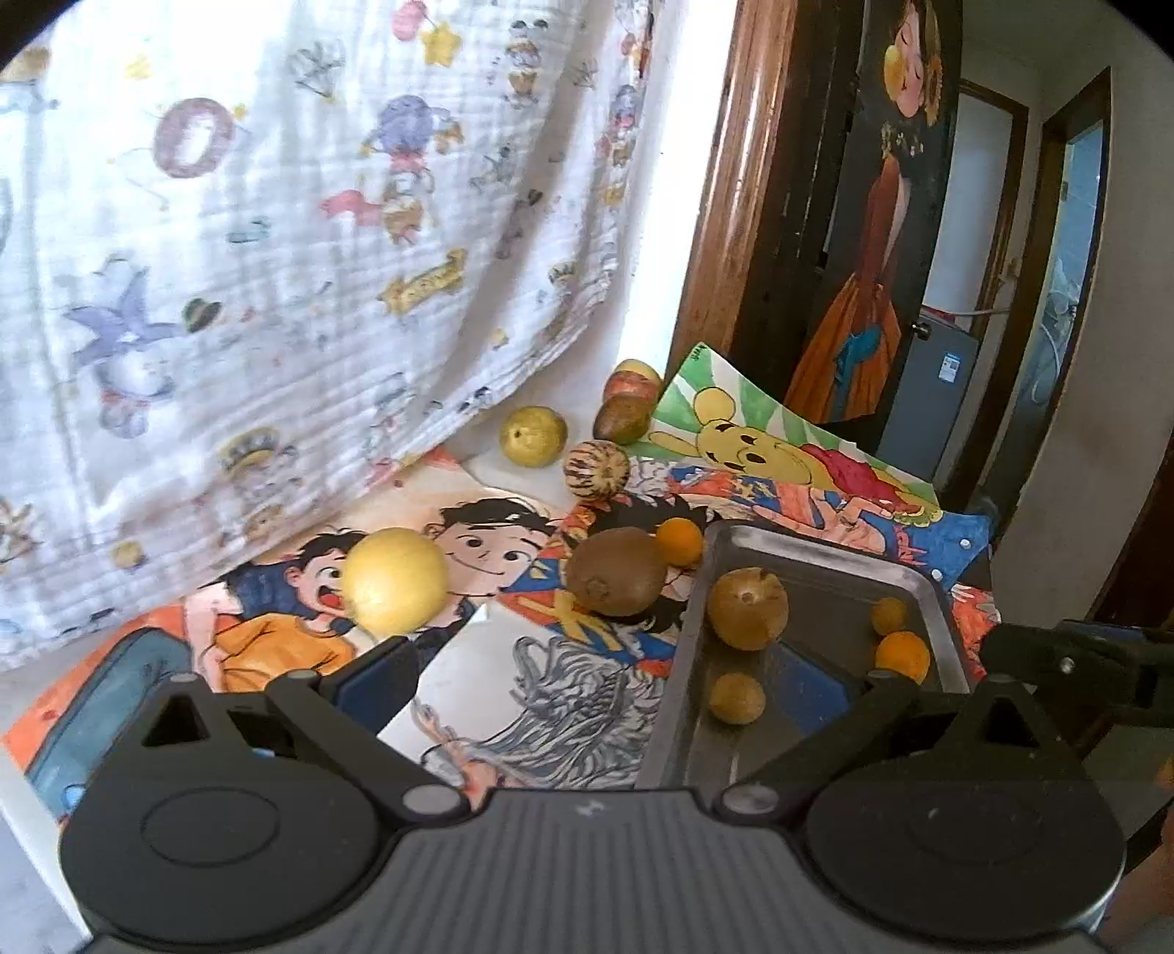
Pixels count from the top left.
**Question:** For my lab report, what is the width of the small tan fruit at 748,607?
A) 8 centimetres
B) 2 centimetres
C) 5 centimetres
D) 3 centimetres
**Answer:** C) 5 centimetres

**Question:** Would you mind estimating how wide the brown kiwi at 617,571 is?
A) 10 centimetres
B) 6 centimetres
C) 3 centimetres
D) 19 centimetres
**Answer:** B) 6 centimetres

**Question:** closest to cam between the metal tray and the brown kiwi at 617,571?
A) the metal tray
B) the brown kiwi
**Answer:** A) the metal tray

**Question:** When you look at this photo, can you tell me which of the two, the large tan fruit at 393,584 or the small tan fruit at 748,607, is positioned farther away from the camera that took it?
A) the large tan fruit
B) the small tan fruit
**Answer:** B) the small tan fruit

